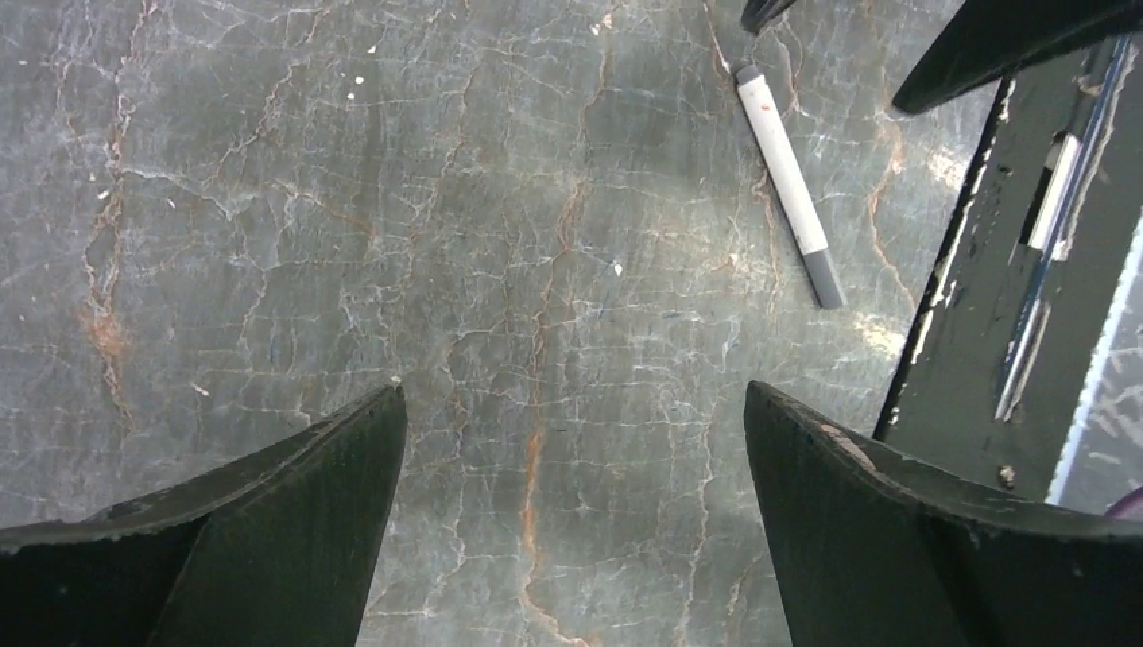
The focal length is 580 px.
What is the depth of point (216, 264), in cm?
22.2
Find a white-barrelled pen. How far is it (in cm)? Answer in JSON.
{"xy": [755, 95], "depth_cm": 27.4}
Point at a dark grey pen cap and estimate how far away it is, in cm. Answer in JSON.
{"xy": [820, 262], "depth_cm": 28.6}
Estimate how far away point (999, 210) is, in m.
0.317
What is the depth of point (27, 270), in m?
0.207
